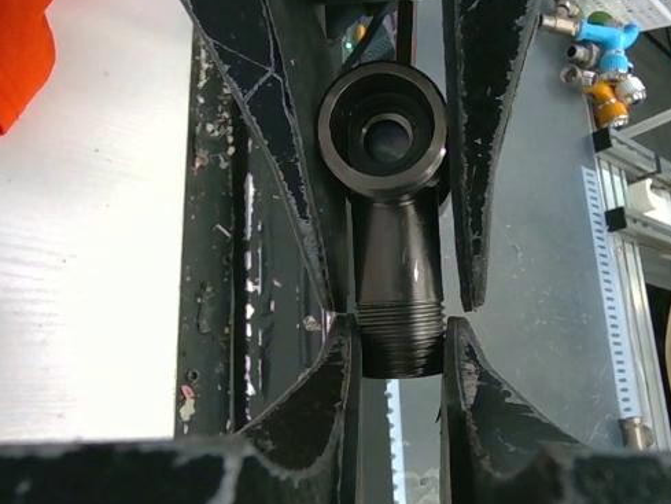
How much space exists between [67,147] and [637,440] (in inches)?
24.42

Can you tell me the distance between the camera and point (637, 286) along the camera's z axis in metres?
0.731

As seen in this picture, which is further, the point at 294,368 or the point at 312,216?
the point at 294,368

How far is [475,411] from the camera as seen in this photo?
0.082 meters

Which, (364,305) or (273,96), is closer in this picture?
(273,96)

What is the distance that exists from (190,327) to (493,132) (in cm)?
30.8

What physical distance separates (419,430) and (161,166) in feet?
1.103

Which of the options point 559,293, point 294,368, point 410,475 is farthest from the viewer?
point 559,293

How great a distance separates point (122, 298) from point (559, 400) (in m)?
0.421

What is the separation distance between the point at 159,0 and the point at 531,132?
42.4 cm

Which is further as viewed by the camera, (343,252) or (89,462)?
(343,252)

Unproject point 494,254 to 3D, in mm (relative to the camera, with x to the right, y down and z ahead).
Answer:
(155, 3, 560)

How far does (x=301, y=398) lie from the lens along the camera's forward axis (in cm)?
9.3

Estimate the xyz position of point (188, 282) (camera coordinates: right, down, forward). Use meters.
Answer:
(-0.091, 0.019, 0.389)

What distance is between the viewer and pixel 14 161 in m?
0.334

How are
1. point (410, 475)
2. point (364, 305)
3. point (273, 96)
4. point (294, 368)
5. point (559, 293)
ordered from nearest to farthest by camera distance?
point (410, 475)
point (273, 96)
point (364, 305)
point (294, 368)
point (559, 293)

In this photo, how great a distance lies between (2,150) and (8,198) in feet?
0.086

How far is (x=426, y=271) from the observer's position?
0.126 metres

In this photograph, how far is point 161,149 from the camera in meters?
0.386

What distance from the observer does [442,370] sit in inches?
4.53

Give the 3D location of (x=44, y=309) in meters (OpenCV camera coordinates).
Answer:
(-0.147, 0.030, 0.325)

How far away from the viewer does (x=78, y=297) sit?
0.336 meters

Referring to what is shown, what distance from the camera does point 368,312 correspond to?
0.416 ft
